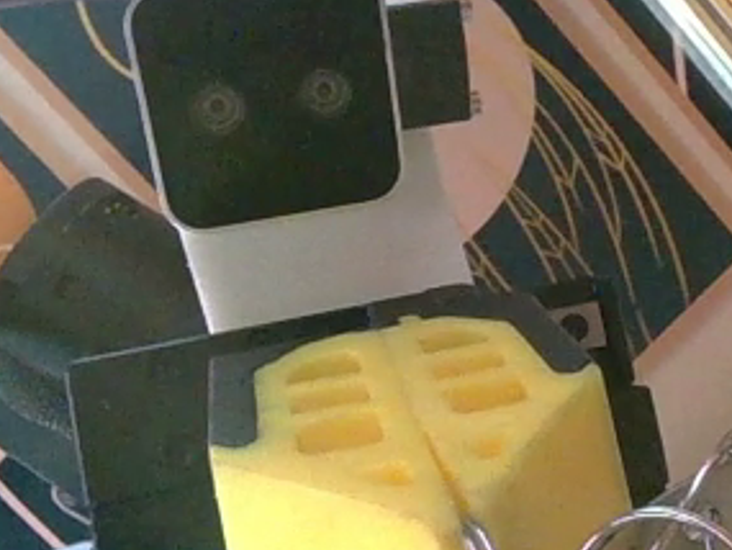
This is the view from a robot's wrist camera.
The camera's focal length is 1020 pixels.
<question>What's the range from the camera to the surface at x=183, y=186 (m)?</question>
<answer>About 0.180 meters.</answer>
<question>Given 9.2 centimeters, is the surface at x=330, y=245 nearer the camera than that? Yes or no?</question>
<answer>No.</answer>
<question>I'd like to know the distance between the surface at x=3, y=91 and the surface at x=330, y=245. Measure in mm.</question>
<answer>About 615 millimeters.</answer>
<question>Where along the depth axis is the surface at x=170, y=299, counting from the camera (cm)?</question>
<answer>About 25.5 centimeters.</answer>
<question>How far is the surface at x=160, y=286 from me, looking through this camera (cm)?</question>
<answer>About 25.6 centimeters.</answer>
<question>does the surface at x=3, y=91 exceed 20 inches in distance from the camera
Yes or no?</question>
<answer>Yes.</answer>
